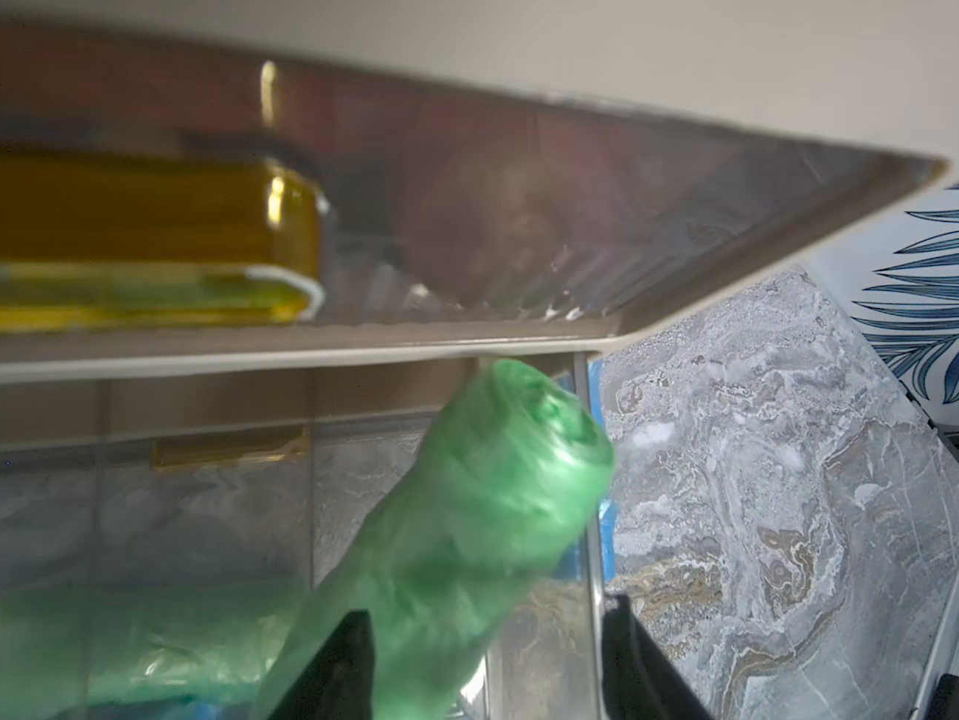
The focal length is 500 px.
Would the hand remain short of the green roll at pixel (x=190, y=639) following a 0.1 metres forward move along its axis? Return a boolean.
false
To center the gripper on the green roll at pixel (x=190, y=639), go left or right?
left
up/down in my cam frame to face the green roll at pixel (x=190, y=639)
down
